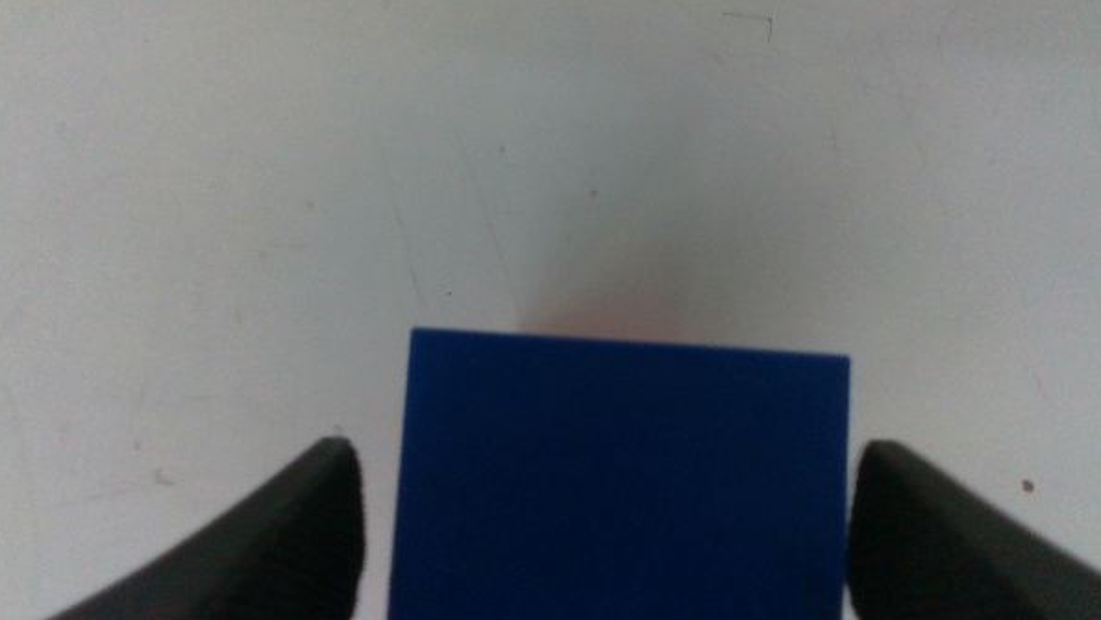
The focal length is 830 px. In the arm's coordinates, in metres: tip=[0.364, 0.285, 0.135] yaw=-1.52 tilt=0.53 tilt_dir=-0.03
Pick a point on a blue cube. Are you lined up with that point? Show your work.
Blue cube: pixel (620, 482)
Where the gripper would land: (594, 516)
Offset right in the picture ≈ 0.002 m
Offset up in the picture ≈ 0.005 m
Picture right, in the arm's axes = (cos(yaw), sin(yaw)) = (cos(-1.52), sin(-1.52)) = (0.051, -0.999)
Picture up, in the arm's axes = (-sin(yaw), cos(yaw)) = (0.999, 0.051)
Move = offset right × picture right + offset up × picture up = 0.002 × (0.051, -0.999) + 0.005 × (0.999, 0.051) = (0.005, -0.002) m
New position = tip + move = (0.364, 0.285) + (0.005, -0.002) = (0.369, 0.283) m
Distance to move = √(0.005² + (-0.002)²) = 0.005 m
Lined up (within 0.02 m)? 0.005 < 0.02, so yes
